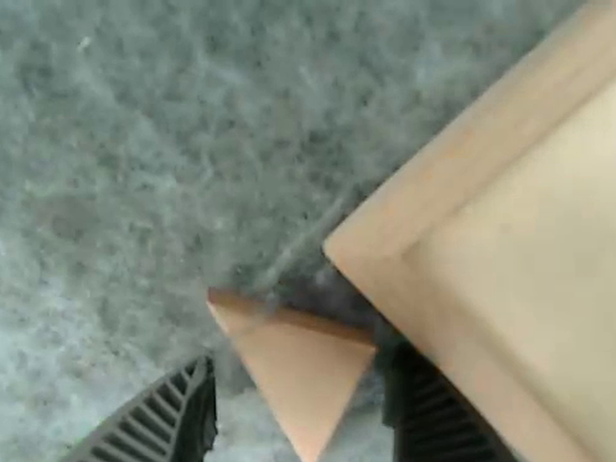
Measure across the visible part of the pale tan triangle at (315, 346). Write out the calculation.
Physical span ~ 2.3 cm
Edge pixels: (256, 383), (348, 327)
Span in pixels = sqrt((348 - 256)**2 + (383 - 327)**2) = 108 px
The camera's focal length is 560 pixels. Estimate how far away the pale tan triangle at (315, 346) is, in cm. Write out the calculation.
Depth = focal length * physical span / span in pixels = 560 * 2.3 / 108 = 11.9 cm
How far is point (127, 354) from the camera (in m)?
0.119
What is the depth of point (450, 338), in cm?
11.6
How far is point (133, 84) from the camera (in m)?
0.095
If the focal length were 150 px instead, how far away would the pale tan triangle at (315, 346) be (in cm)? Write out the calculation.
Depth = focal length * physical span / span in pixels = 150 * 2.3 / 108 = 3.2 cm
